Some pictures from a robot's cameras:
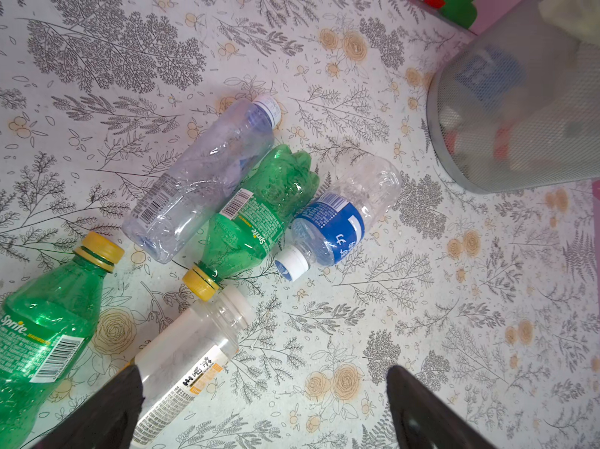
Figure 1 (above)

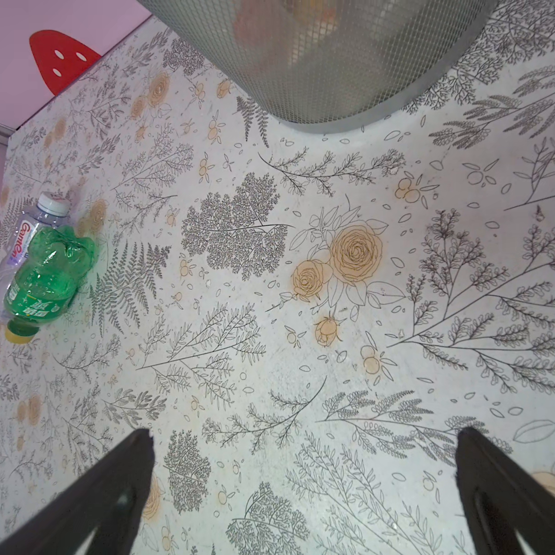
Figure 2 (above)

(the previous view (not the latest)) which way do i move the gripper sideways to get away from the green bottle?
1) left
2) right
2)
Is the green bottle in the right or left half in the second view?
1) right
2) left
2)
